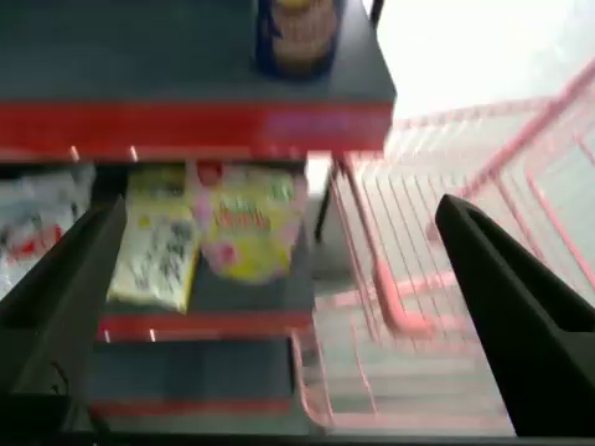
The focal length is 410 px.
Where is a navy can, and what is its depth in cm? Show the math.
Pixel: (300, 30)
Edge pixels: (255, 40), (337, 40)
Size in pixels = 337 - 255 = 82 px
Real size ~ 5.6 cm
Depth = focal length * real size / size in pixels = 410 * 5.6 / 82 = 28.0 cm
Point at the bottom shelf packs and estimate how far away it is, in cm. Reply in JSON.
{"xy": [163, 242], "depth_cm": 67.9}
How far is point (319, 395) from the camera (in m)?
1.029
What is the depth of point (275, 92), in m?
0.296
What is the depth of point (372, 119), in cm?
30.5
